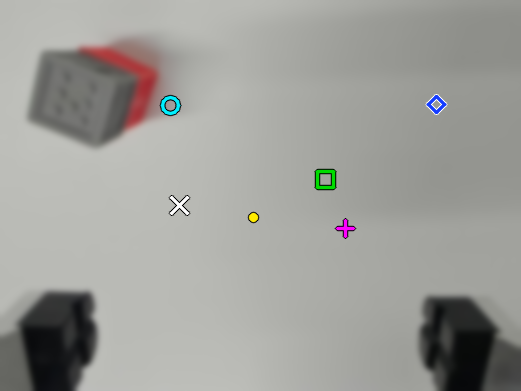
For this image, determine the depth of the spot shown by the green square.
424 millimetres
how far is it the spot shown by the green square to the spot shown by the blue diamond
127 millimetres
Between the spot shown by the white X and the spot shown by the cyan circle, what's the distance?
104 millimetres
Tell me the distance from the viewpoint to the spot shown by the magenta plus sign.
441 millimetres
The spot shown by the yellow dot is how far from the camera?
440 millimetres
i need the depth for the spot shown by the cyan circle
405 millimetres
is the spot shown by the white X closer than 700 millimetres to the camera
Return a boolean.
True
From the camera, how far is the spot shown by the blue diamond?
397 millimetres
